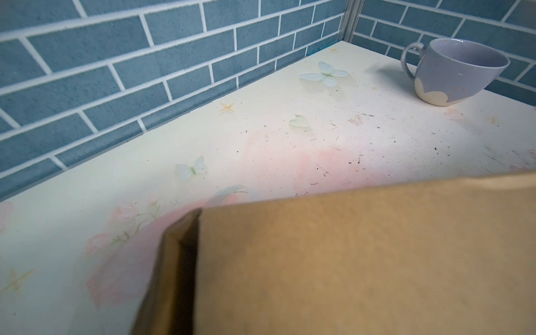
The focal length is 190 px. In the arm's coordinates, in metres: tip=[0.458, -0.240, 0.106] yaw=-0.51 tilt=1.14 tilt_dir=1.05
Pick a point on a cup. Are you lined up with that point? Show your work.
Cup: pixel (460, 65)
Where the gripper would land if lowered straight down: (255, 315)
Offset right in the picture ≈ 0.326 m
Offset up in the picture ≈ 0.305 m
Picture right, in the arm's axes = (cos(yaw), sin(yaw)) = (cos(-0.51), sin(-0.51)) = (0.873, -0.488)
Picture up, in the arm's axes = (-sin(yaw), cos(yaw)) = (0.488, 0.873)
Move = offset right * picture right + offset up * picture up = 0.326 * (0.873, -0.488) + 0.305 * (0.488, 0.873) = (0.433, 0.107) m
Goal = tip + move = (0.458, -0.240) + (0.433, 0.107) = (0.891, -0.133) m
Length of the move = sqrt(0.433^2 + 0.107^2) = 0.446 m
Lined up (within 0.02 m)? 0.446 >= 0.02, so no
